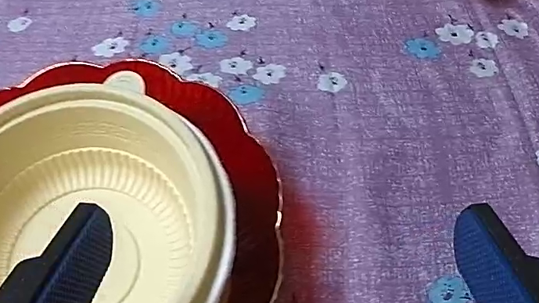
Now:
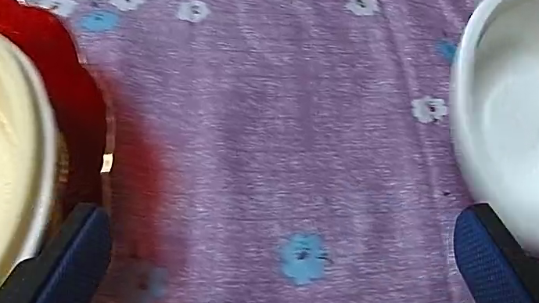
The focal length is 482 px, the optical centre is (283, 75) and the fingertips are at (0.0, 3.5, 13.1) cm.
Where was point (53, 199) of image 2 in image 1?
[232, 257]
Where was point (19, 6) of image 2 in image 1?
[177, 81]
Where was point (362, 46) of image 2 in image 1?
[487, 105]
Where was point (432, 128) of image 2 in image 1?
out of view
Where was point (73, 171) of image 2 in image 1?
[249, 229]
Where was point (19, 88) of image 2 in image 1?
[195, 156]
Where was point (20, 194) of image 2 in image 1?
[203, 253]
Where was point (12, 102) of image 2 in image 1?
[188, 169]
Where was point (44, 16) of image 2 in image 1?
[202, 91]
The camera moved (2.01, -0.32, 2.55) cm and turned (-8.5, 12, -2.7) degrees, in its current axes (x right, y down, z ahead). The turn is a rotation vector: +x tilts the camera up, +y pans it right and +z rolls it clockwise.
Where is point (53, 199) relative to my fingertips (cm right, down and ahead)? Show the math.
Match in image 1: (232, 257)
Lens distortion: too large to triangulate
Depth by eye ≈ 13.8 cm
Right of the camera ≈ -7.3 cm
Down from the camera ≈ 3.9 cm
From the fingertips = (right, down, depth) − fingertips = (-7.3, 3.9, 13.8) − (0.0, 3.5, 13.1) = (-7.3, 0.4, 0.7) cm
Between the fingers? no
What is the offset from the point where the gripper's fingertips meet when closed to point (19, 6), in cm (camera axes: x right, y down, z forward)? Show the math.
Match in image 1: (177, 81)
Lens distortion: too large to triangulate
Depth by eye ≈ 19.7 cm
Right of the camera ≈ -12.2 cm
Down from the camera ≈ -3.2 cm
From the fingertips = (right, down, depth) − fingertips = (-12.2, -3.2, 19.7) − (0.0, 3.5, 13.1) = (-12.2, -6.7, 6.6) cm
Between the fingers? no
